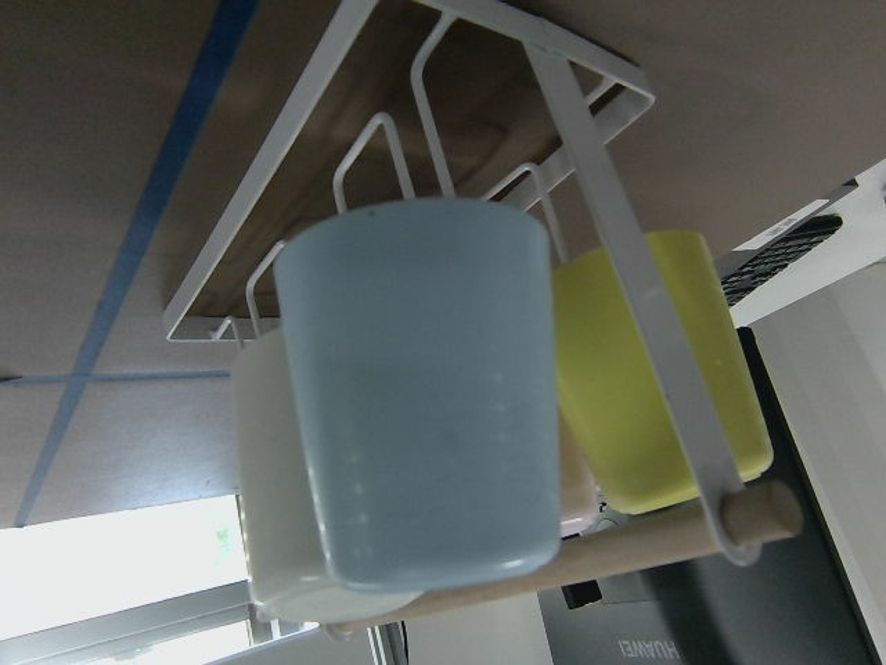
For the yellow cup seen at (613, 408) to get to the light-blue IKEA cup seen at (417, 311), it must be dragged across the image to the left.
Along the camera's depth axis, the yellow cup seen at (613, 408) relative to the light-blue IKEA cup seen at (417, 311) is farther.
